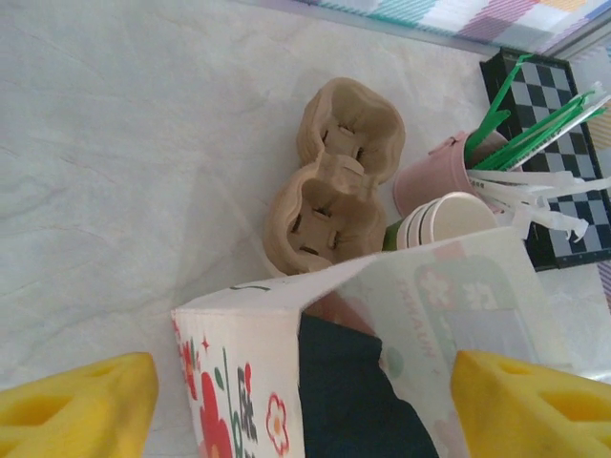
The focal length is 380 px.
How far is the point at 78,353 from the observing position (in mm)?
309

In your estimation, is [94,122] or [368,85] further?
[368,85]

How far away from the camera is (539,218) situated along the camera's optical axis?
31.2 centimetres

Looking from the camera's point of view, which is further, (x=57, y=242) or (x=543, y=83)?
(x=543, y=83)

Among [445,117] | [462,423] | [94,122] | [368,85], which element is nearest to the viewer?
[462,423]

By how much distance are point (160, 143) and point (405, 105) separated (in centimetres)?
34.1

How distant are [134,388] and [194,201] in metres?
0.310

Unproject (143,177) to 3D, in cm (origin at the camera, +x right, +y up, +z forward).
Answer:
(-15.2, 5.1, 36.2)

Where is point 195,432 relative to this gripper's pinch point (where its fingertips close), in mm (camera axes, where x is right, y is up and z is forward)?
(-94, -144, 237)

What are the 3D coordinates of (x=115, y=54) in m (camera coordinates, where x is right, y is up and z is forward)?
(-0.187, 0.178, 0.376)

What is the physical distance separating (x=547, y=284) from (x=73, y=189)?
644mm

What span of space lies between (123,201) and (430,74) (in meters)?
0.473

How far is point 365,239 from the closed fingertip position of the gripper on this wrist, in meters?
0.274

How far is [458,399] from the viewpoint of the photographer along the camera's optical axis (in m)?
0.091

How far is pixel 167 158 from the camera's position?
376mm

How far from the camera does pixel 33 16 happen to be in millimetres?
352

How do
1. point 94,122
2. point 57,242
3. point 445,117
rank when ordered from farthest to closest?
1. point 445,117
2. point 94,122
3. point 57,242

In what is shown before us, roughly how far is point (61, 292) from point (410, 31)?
23.42 inches

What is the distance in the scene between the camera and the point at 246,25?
450 millimetres

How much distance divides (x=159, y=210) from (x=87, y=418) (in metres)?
0.316

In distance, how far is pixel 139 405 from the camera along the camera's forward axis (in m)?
0.085

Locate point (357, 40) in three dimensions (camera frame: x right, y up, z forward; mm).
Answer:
(80, 265, 521)

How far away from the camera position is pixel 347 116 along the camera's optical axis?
41.4 centimetres

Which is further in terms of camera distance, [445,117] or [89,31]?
[445,117]

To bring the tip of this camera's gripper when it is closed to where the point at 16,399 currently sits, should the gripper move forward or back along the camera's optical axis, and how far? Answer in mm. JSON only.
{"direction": "back", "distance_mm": 24}

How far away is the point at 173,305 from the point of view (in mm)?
348

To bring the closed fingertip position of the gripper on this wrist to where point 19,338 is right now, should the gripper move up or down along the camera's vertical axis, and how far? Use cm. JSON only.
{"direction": "down", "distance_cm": 5.1}
